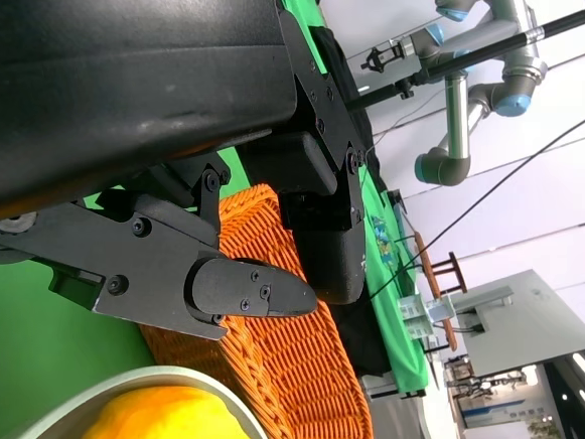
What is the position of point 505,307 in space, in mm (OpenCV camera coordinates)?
(729, 301, 1307)

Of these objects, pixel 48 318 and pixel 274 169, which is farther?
pixel 48 318

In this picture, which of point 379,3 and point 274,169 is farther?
point 379,3

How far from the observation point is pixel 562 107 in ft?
5.28

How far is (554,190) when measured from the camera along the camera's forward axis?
1.70 meters

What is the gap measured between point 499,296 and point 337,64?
927 millimetres

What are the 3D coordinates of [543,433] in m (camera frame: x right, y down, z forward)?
(2.762, 2.360, 4.147)

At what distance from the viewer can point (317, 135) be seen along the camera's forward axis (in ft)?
0.37

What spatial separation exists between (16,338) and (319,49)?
974 mm

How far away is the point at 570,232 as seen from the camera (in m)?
1.77

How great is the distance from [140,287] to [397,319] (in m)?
0.85

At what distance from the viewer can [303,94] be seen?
0.11 m

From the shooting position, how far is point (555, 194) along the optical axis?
170.6cm

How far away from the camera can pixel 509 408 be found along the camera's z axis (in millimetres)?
4161

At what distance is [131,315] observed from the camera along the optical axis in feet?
0.28

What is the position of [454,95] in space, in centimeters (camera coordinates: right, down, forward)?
(51.7, -39.6, 123.9)

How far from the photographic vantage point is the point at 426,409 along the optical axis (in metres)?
0.98

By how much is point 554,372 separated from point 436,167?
4118 mm

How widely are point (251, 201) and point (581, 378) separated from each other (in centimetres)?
527.4

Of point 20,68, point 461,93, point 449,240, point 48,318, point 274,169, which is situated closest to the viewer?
point 20,68

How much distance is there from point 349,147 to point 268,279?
5.2 centimetres

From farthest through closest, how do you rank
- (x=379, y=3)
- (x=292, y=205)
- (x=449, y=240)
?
(x=449, y=240), (x=379, y=3), (x=292, y=205)

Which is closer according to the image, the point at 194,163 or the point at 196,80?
the point at 196,80
